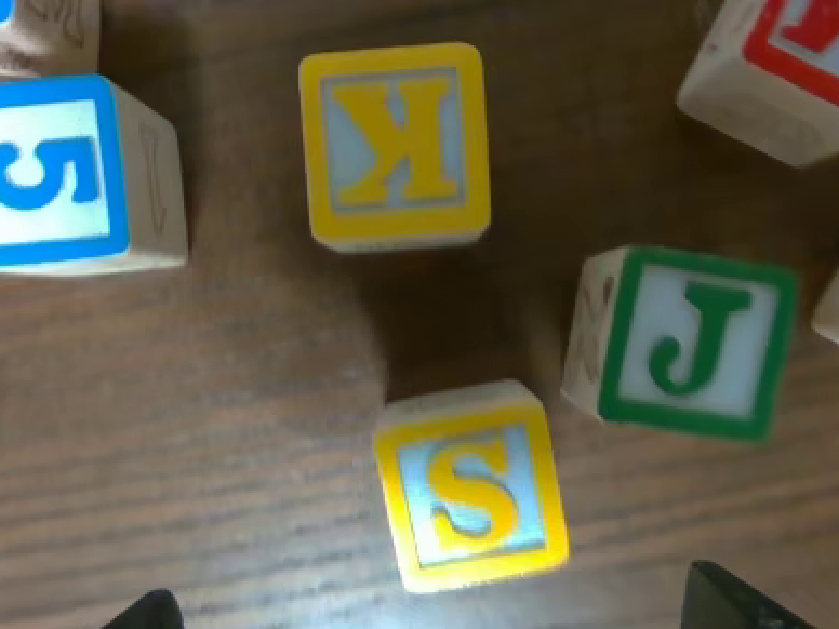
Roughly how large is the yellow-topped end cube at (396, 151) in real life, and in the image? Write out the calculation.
Physical size ≈ 3.2 cm
Opposite edges: (388, 48), (404, 246)
Size in the image = sqrt((404 - 388)^2 + (246 - 48)^2) = 199 px
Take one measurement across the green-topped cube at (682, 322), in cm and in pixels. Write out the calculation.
Physical size ≈ 2.9 cm
Opposite edges: (666, 425), (694, 253)
Size in the image = sqrt((694 - 666)^2 + (425 - 253)^2) = 174 px
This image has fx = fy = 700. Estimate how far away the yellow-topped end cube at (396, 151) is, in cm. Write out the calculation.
Depth = focal length * physical size / size in the image = 700 * 3.2 / 199 = 11.3 cm
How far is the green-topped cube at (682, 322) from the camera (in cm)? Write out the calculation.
Depth = focal length * physical size / size in the image = 700 * 2.9 / 174 = 11.7 cm
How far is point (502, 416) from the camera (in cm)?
11.9
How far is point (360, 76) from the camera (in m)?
0.114
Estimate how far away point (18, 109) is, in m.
0.116
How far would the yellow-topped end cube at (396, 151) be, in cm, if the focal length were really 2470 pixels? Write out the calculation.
Depth = focal length * physical size / size in the image = 2470 * 3.2 / 199 = 39.7 cm
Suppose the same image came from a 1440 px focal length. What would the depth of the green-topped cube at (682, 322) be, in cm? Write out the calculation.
Depth = focal length * physical size / size in the image = 1440 * 2.9 / 174 = 24.0 cm
